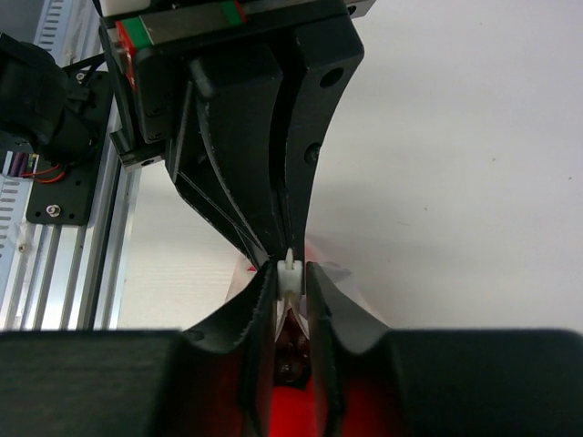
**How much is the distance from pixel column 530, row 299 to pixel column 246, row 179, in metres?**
~0.401 m

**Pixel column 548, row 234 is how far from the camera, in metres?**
~0.408 m

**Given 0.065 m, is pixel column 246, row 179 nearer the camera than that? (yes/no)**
no

